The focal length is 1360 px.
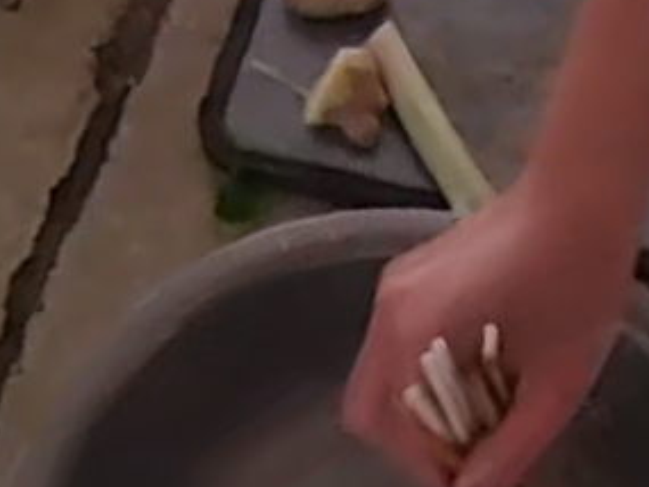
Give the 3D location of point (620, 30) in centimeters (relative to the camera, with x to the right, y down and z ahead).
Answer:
(9.9, -7.2, 45.5)

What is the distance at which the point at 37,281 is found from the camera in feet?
2.337

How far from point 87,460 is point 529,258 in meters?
0.222

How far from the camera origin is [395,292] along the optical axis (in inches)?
19.21

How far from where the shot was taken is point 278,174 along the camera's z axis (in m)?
0.723

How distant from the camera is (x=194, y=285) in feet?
1.969

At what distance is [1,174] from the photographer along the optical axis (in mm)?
741

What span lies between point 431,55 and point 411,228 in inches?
6.45

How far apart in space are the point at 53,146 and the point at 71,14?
0.091 m

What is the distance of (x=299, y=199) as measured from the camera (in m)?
0.720

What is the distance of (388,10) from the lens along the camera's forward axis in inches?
29.84

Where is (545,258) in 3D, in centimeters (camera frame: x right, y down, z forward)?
(7.5, 0.5, 46.4)

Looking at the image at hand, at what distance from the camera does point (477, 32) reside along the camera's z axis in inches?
29.61

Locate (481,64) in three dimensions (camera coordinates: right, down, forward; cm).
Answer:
(8.6, -9.9, 74.5)

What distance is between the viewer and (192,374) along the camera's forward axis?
0.603 m
